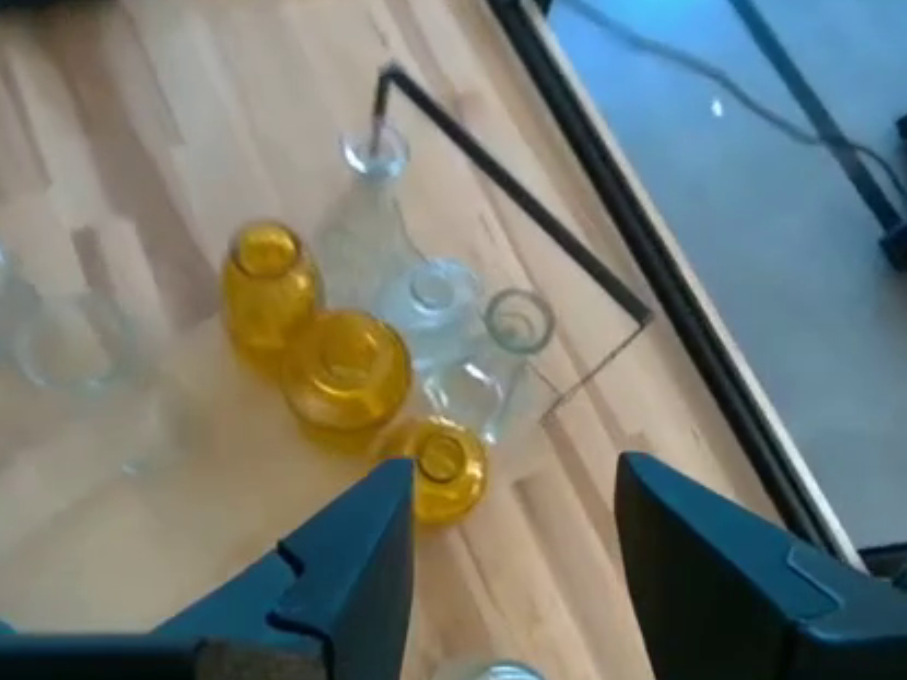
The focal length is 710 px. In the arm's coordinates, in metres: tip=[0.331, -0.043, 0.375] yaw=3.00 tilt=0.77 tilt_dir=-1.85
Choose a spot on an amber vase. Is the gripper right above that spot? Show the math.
Amber vase: at (346, 366)
Spot straight below the gripper: (385, 621)
Error right in the picture ~ -0.033 m
Error up in the picture ~ 0.118 m
Picture right, in the arm's axes = (cos(yaw), sin(yaw)) = (cos(3.00), sin(3.00)) = (-0.990, 0.141)
Picture up, in the arm's axes = (-sin(yaw), cos(yaw)) = (-0.141, -0.990)
Move = error right * picture right + error up * picture up = -0.033 * (-0.990, 0.141) + 0.118 * (-0.141, -0.990) = (0.016, -0.121) m
Target = tip + move = (0.331, -0.043) + (0.016, -0.121) = (0.347, -0.164) m
Length of the move = sqrt(0.016**2 + (-0.121)**2) = 0.122 m
Lined up (within 0.02 m)? 0.122 >= 0.02, so no
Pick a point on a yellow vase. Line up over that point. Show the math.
Yellow vase: at (444, 449)
Spot straight below the gripper: (385, 621)
Error right in the picture ~ 0.019 m
Error up in the picture ~ 0.077 m
Picture right, in the arm's axes = (cos(yaw), sin(yaw)) = (cos(3.00), sin(3.00)) = (-0.990, 0.141)
Picture up, in the arm's axes = (-sin(yaw), cos(yaw)) = (-0.141, -0.990)
Move = error right * picture right + error up * picture up = 0.019 * (-0.990, 0.141) + 0.077 * (-0.141, -0.990) = (-0.030, -0.074) m
Target = tip + move = (0.331, -0.043) + (-0.030, -0.074) = (0.301, -0.117) m
Length of the move = sqrt((-0.030)**2 + (-0.074)**2) = 0.080 m
Lined up to begin with (within 0.02 m)? 0.080 >= 0.02, so no
